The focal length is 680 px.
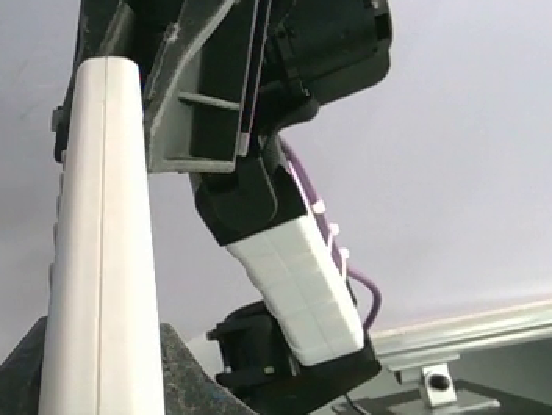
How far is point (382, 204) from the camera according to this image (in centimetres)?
89.4

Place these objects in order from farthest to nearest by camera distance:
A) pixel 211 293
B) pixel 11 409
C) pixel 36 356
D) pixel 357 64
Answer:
1. pixel 211 293
2. pixel 357 64
3. pixel 36 356
4. pixel 11 409

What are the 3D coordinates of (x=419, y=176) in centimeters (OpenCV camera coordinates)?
(16.6, -3.6, 88.0)

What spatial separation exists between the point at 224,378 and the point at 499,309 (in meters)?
0.571

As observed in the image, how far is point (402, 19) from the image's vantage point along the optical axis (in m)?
0.763

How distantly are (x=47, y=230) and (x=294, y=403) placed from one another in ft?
1.339

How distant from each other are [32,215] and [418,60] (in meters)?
0.477

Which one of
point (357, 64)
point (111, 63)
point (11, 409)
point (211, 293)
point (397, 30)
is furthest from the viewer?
point (211, 293)

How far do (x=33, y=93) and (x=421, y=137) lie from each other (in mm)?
450

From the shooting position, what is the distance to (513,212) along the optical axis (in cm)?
94.4

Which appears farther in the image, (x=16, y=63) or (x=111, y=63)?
(x=16, y=63)

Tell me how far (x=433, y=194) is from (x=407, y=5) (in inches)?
9.78

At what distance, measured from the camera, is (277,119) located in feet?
1.206

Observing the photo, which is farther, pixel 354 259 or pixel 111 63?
pixel 354 259

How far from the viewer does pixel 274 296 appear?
487 millimetres

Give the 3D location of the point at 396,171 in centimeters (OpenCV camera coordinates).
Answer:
(13.8, -4.2, 87.1)

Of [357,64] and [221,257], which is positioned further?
[221,257]

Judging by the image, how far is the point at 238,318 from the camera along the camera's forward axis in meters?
0.598

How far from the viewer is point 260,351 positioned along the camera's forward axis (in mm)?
578

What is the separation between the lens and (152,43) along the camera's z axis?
0.239 m

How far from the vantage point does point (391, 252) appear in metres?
0.942

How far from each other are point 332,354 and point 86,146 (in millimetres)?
445

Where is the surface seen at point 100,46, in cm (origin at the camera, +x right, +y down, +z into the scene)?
(-5.6, -5.2, 21.5)
